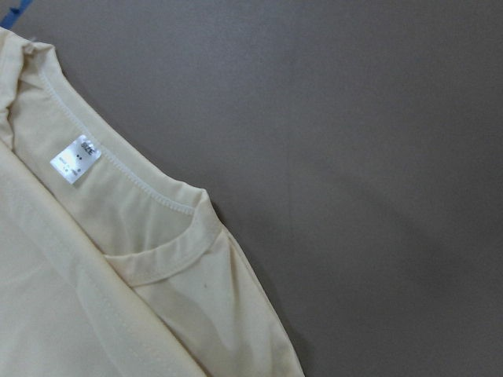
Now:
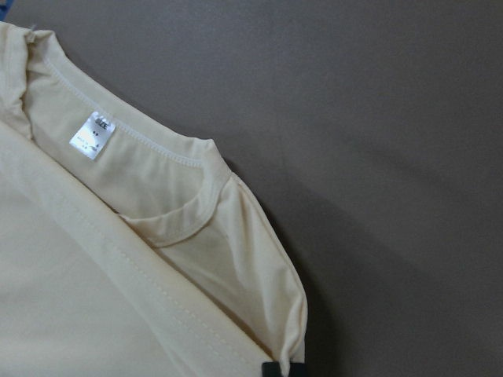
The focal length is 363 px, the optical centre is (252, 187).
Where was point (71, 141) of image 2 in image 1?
[53, 161]
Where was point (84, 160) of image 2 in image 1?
[63, 182]
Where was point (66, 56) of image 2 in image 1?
[62, 73]
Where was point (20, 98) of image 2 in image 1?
[7, 107]
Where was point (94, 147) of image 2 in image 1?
[75, 171]
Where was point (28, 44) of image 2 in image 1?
[25, 55]
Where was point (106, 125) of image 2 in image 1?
[92, 151]
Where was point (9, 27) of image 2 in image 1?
[9, 34]
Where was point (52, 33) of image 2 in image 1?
[52, 47]
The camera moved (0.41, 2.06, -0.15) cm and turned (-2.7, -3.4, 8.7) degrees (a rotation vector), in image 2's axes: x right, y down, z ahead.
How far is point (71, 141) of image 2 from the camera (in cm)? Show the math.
Match in image 1: (53, 161)
Lens distortion: small
With the camera's turn undone = (53, 161) rotated by (2.7, 3.4, -8.7) degrees = (77, 173)
Parallax in y = 173 − 141 = 32 px
Pixels from centre = 173 − 187 = -14 px
Depth = (focal length × move down − pixels from centre × move ahead) ÷ parallax = (363 × 2.06 − (-14) × (-0.15)) ÷ 32 = (747.78 − 2.1) ÷ 32 = 745.68 ÷ 32 = 23.3 cm
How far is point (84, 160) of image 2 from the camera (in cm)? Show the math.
Match in image 1: (63, 182)
Lens distortion: small
With the camera's turn undone = (63, 182) rotated by (2.7, 3.4, -8.7) degrees = (90, 192)
Parallax in y = 192 − 160 = 32 px
Pixels from centre = 192 − 187 = 5 px
Depth = (focal length × move down − pixels from centre × move ahead) ÷ parallax = (363 × 2.06 − 5 × (-0.15)) ÷ 32 = (747.78 − (-0.75)) ÷ 32 = 748.53 ÷ 32 = 23.4 cm
